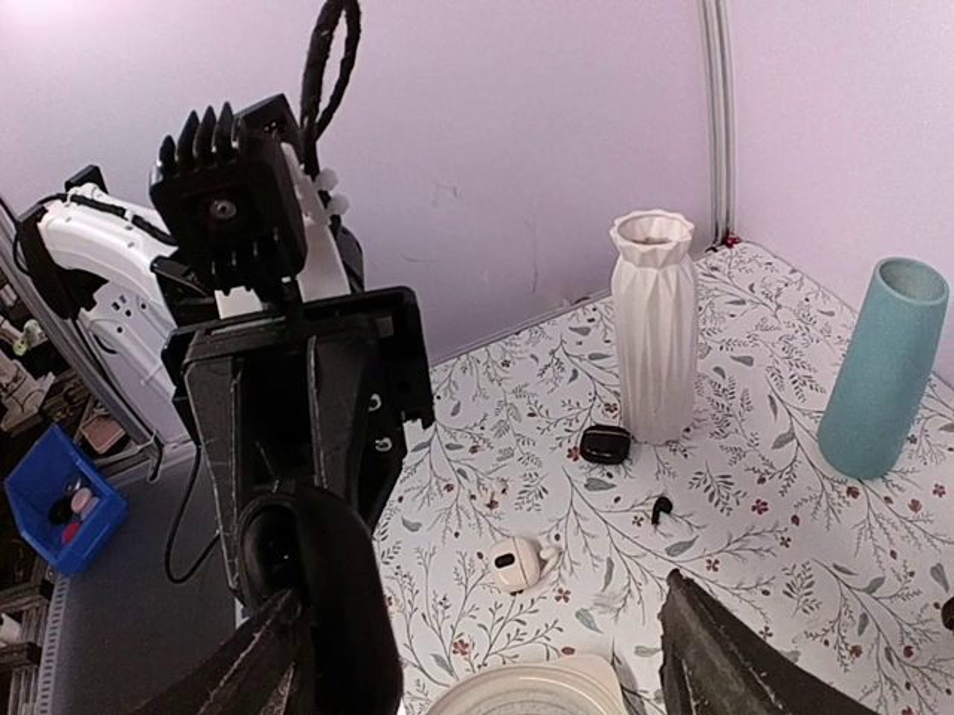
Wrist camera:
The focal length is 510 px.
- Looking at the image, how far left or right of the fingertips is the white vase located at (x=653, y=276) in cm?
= right 14.2
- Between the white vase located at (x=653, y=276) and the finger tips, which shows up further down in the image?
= the finger tips
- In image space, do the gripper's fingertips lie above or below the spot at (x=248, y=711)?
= above
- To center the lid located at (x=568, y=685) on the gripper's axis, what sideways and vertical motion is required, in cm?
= right 7.1 and down 30.0
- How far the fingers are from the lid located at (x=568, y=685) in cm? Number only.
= 33.7
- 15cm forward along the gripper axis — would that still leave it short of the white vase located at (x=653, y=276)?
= yes
